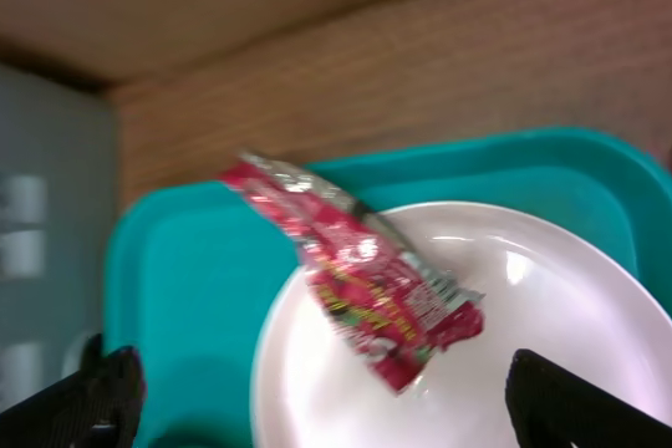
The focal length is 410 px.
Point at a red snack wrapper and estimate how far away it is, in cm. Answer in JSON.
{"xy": [397, 305], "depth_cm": 18.0}
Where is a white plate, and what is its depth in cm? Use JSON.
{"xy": [569, 309], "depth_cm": 17.5}
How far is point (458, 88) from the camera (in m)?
0.210
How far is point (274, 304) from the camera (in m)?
0.234
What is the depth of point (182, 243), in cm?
26.1
